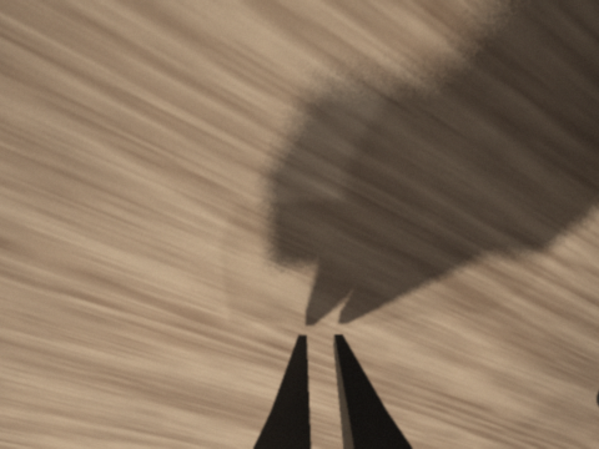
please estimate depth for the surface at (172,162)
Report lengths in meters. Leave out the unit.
0.121
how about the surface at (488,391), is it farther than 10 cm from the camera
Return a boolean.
true
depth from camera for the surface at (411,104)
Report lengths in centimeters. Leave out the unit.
11.5
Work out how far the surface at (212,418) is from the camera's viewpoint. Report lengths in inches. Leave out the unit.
7.7
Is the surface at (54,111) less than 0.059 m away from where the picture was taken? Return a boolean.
false
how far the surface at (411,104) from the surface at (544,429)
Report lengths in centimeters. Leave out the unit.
25.4
